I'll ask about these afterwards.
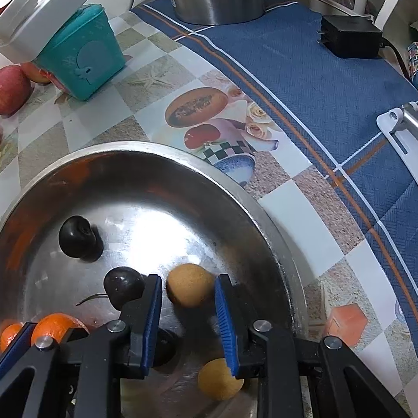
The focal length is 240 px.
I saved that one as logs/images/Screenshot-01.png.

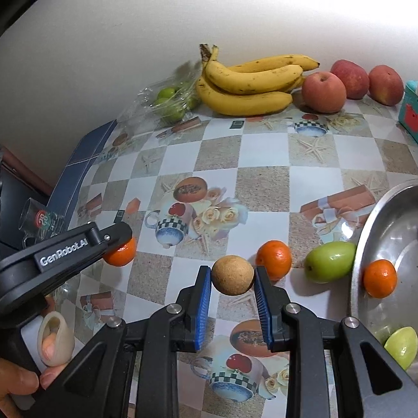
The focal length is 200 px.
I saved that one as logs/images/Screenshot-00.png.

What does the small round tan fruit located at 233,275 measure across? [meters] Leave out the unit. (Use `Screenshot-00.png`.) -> 0.025
